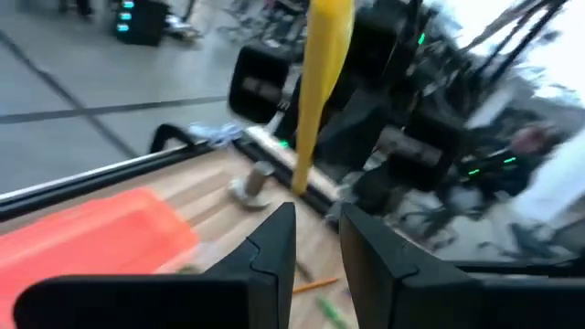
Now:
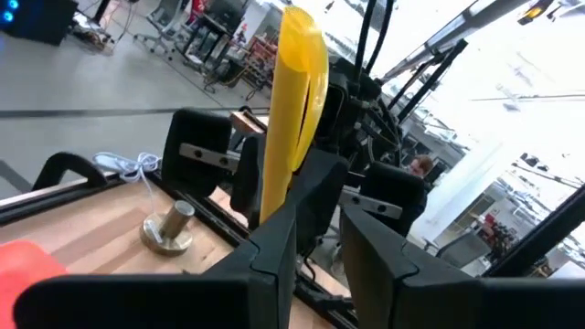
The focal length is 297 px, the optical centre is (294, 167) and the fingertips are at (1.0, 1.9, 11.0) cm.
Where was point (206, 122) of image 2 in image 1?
[265, 59]
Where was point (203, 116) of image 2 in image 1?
[263, 53]
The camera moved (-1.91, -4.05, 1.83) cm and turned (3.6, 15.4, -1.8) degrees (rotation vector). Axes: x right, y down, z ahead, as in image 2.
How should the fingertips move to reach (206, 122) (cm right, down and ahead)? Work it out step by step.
Match in image 1: (265, 59)
Lens distortion: small
Corrected for the turn = (265, 59) rotated by (-3.6, -15.4, 1.8) degrees = (185, 72)
Disparity in y = 72 - 122 = -50 px
Pixels from centre = 72 - 167 = -95 px
Depth = (focal length * move down - pixels from centre * move ahead) / disparity = (297 * (-4.05) - (-95) * 1.83) / (-50) = (-1202.85 - (-173.85)) / (-50) = -1029 / (-50) = 20.6 cm
Right of the camera = (x - centre x) * depth / focal length = (206 - 294) * 20.6 / 297 = -6.1 cm
Down from the camera = (y - centre y) * depth / focal length = (122 - 167) * 20.6 / 297 = -3.1 cm
Offset = (right, down, depth) - fingertips = (-6.1, -3.1, 20.6) - (1.0, 1.9, 11.0) = (-7.1, -5.0, 9.6) cm
If I closed now, would that point be between the fingertips? no
